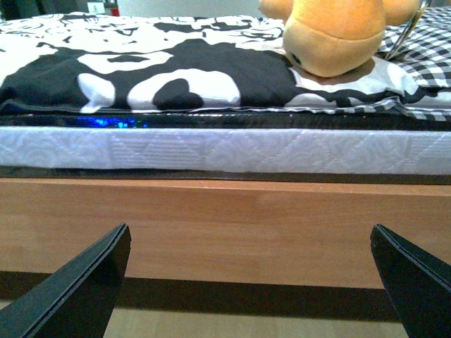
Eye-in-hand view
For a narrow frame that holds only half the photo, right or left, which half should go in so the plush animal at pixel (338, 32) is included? Right
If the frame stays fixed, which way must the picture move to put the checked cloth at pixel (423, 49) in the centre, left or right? Left
